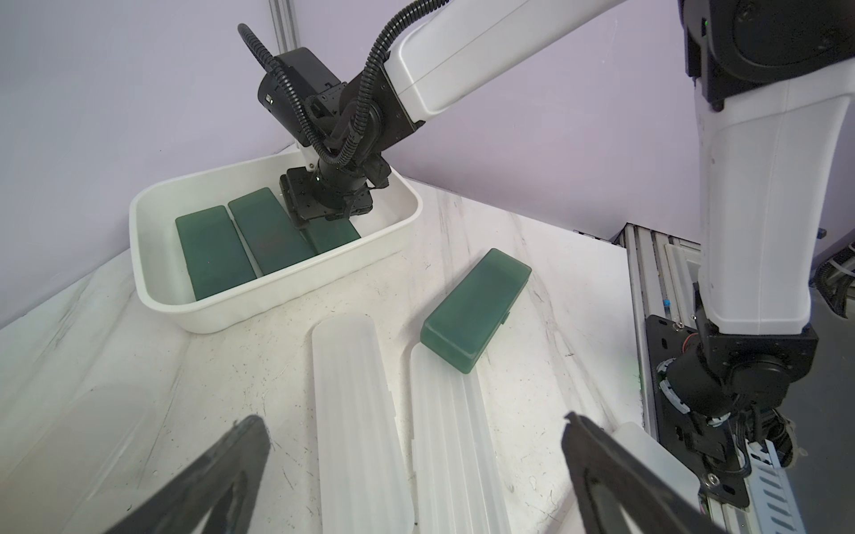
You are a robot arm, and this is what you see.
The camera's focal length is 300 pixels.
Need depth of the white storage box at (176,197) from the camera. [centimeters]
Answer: About 43.7 centimeters.
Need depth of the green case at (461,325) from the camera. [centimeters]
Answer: About 34.7 centimeters.
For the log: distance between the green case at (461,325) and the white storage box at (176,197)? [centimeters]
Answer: About 44.2 centimeters.
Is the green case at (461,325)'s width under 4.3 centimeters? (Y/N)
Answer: N.
